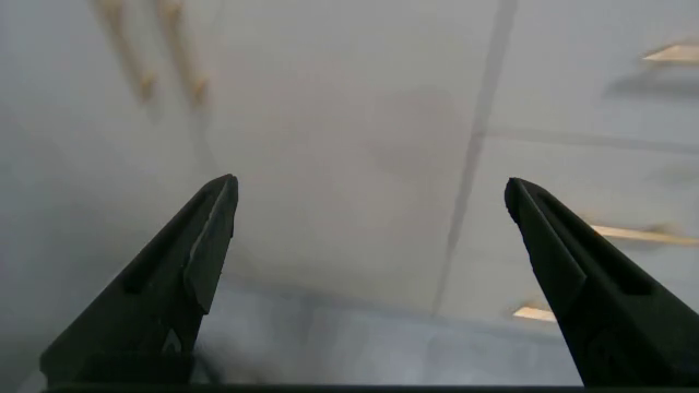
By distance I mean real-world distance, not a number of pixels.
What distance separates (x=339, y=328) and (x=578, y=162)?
59.8 centimetres

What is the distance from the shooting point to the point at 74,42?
44.2 cm

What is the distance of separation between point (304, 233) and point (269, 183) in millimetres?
113

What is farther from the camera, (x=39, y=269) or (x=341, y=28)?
(x=39, y=269)

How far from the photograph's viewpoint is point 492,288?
599mm

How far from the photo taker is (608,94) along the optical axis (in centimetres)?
35.5

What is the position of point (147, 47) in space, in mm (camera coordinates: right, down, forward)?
(-243, -181, 428)

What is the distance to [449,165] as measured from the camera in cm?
45.0

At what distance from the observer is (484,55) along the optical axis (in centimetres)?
35.3

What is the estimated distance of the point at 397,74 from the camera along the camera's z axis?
38.6cm

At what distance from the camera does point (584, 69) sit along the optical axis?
344mm

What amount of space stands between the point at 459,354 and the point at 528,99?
574 mm

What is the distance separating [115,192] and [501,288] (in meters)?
0.705

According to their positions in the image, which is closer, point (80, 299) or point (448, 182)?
point (448, 182)

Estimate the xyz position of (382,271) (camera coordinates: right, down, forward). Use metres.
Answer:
(0.060, 0.131, 0.629)

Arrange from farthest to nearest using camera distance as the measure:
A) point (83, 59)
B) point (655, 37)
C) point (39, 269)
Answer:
point (39, 269), point (83, 59), point (655, 37)

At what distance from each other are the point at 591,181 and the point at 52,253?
1006mm

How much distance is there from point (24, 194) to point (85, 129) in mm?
285

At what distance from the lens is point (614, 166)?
406 millimetres

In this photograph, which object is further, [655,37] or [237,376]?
[237,376]

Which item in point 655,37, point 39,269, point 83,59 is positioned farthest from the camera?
point 39,269

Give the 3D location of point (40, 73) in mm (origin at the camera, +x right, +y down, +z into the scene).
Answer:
(-425, -171, 488)

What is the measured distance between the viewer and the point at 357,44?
0.373 meters
